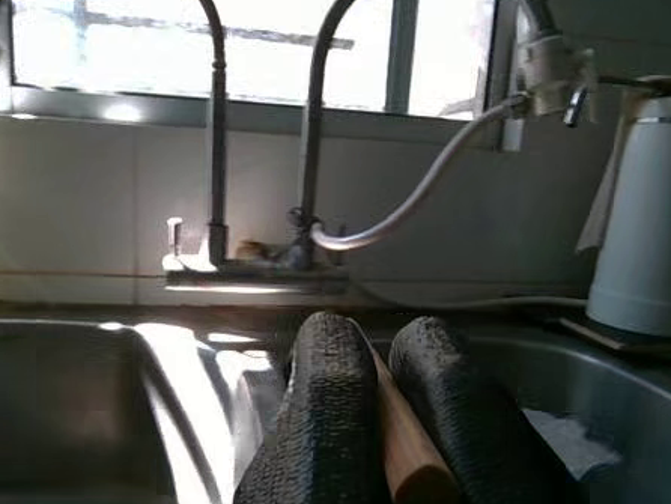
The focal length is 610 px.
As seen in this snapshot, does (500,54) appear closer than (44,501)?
No

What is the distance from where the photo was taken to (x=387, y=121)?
0.735 meters

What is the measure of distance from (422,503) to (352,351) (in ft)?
0.085

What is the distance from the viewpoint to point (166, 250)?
2.133ft

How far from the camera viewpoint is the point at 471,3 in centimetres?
75.4

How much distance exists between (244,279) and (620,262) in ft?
1.261

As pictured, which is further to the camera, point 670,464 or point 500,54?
point 500,54

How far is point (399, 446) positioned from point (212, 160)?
0.501 meters

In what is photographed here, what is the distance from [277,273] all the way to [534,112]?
25.7cm

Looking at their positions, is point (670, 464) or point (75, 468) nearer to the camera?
point (670, 464)

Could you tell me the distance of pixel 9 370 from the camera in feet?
1.871

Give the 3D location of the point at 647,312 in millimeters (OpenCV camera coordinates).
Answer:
(311, 60, 609)

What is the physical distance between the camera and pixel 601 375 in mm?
576

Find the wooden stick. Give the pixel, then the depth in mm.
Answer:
[414,458], 63 mm

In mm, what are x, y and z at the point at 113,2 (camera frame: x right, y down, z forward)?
(-245, -276, 683)

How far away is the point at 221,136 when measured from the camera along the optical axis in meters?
0.543

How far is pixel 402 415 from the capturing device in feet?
0.237

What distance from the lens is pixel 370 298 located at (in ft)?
2.273
